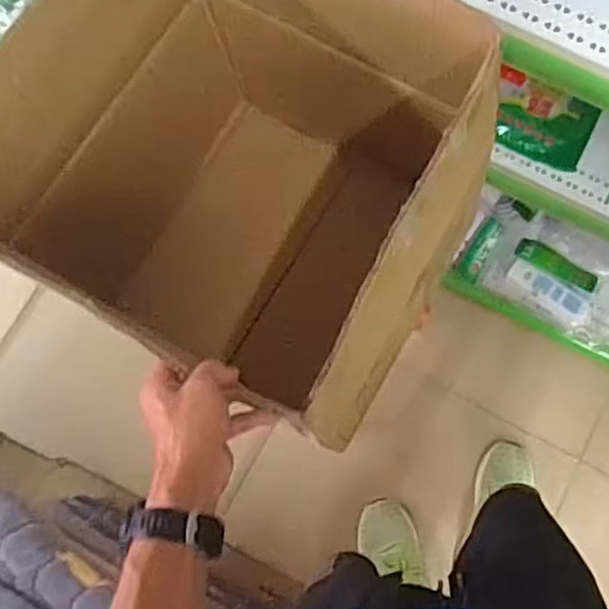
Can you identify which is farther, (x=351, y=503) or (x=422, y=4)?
(x=351, y=503)

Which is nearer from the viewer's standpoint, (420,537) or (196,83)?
(196,83)

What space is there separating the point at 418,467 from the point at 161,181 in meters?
0.76

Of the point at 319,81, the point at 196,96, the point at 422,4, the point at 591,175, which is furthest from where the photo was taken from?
the point at 319,81

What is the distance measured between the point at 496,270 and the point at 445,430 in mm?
348

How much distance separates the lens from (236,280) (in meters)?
1.18

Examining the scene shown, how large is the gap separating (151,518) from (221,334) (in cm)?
67.5

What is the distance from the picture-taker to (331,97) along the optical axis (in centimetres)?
120.3

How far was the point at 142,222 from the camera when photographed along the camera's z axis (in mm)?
1071

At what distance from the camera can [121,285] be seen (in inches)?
42.30

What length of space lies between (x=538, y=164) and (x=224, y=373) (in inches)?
23.84

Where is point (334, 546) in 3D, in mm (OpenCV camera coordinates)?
(68, 483, 1435)

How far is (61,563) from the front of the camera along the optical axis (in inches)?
39.64

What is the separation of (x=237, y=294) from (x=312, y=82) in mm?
376

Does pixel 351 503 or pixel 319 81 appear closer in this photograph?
pixel 319 81

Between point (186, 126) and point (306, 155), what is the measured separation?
278 millimetres

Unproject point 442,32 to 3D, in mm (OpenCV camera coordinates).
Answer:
(142, -275, 696)

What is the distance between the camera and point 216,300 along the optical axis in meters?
1.17

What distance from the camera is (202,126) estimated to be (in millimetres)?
1072

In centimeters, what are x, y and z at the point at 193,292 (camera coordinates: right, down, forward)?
(-16.5, -1.9, 114.7)

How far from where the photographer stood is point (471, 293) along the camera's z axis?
4.383 feet

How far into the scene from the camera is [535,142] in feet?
3.16

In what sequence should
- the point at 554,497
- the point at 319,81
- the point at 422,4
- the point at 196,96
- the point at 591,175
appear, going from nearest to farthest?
1. the point at 422,4
2. the point at 591,175
3. the point at 196,96
4. the point at 319,81
5. the point at 554,497
